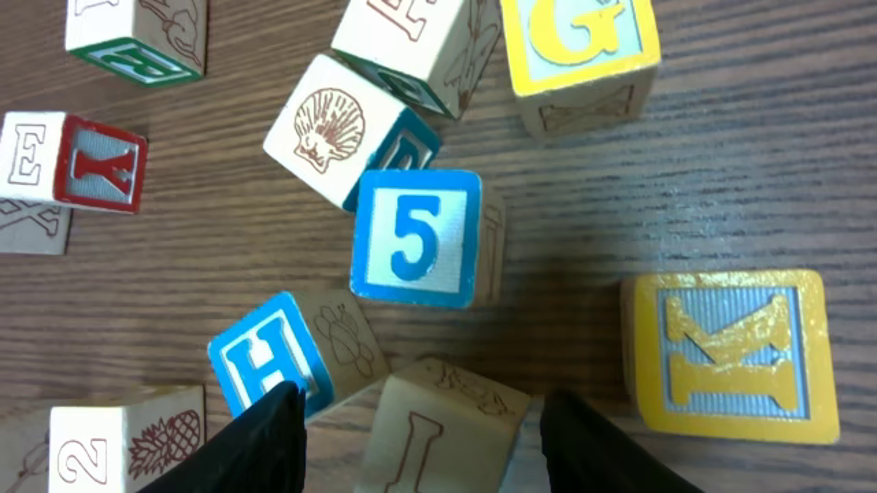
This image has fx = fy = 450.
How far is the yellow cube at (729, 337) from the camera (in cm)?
8.0
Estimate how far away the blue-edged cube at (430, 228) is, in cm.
10.0
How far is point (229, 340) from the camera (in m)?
0.113
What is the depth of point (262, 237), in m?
0.149
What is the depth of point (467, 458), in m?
0.088
